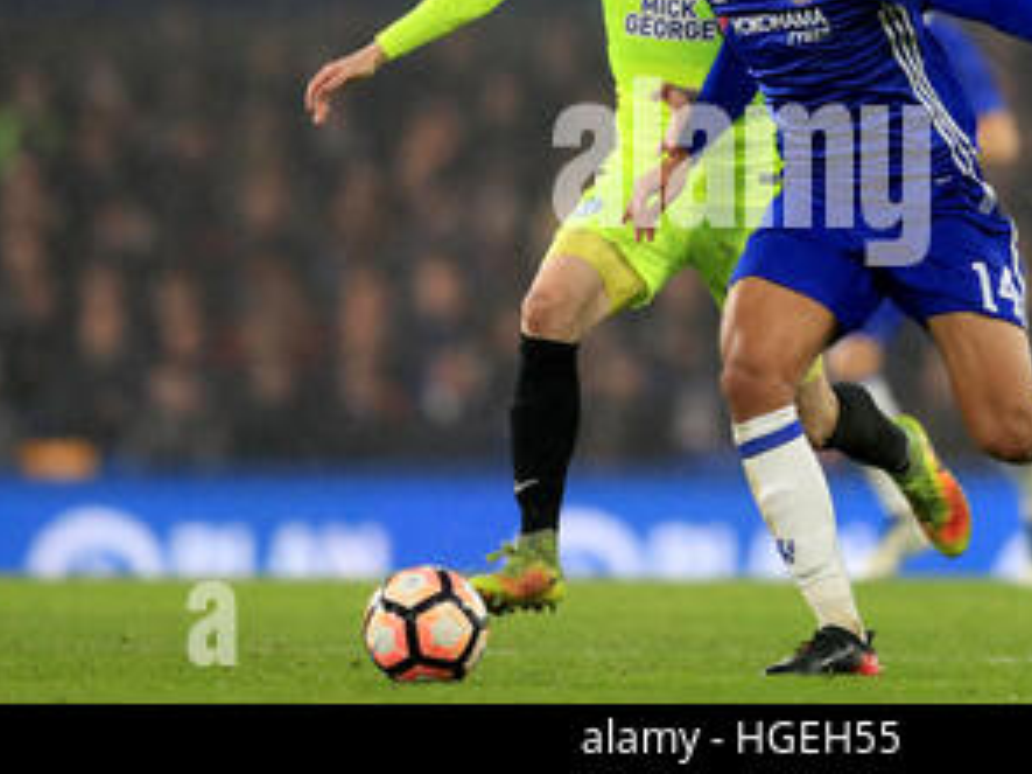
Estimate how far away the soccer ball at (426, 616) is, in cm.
1235.9
